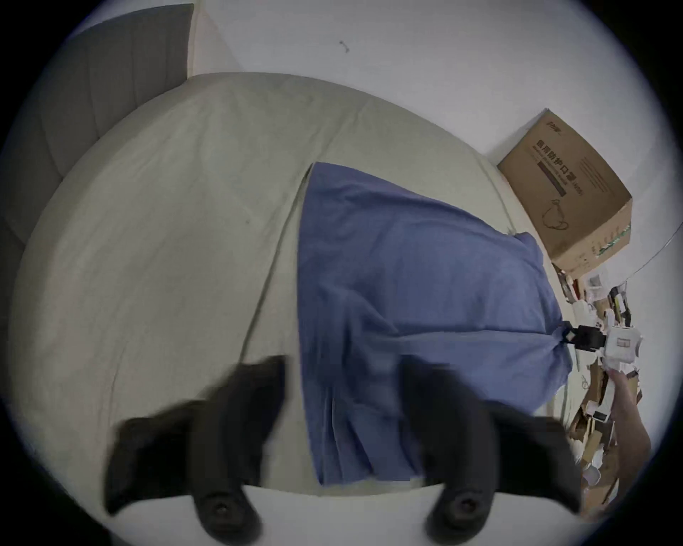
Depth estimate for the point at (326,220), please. 201 mm.
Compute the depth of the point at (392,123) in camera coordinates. 433 mm.
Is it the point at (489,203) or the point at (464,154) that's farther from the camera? The point at (464,154).
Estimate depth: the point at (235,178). 194 mm.
